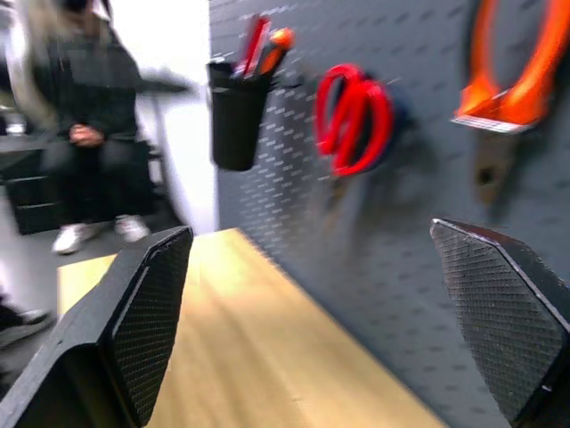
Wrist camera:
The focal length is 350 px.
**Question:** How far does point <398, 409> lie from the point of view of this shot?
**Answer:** approximately 13.0 in

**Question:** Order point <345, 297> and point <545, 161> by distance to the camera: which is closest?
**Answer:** point <545, 161>

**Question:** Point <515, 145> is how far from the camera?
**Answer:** approximately 8.8 in

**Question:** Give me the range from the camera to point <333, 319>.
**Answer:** approximately 17.7 in

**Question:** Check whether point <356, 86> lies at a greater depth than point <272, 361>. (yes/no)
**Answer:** no

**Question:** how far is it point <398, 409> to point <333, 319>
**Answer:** approximately 5.4 in

